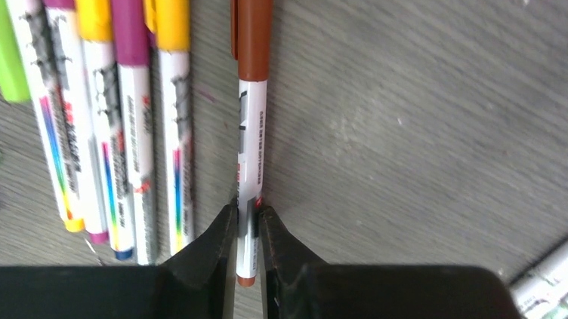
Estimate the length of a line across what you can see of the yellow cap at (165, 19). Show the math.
Physical span ≈ 1.4 cm
Edges: (146, 19), (189, 19)
Apparent span = 189 - 146 = 43 px
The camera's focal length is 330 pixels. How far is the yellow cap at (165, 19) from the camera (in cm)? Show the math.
Depth = focal length · physical span / apparent span = 330 · 1.4 / 43 = 10.7 cm
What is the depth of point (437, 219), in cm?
14.6
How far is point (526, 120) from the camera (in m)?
0.12
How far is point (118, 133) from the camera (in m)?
0.13
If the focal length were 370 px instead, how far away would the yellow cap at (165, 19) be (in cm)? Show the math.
Depth = focal length · physical span / apparent span = 370 · 1.4 / 43 = 12.0 cm
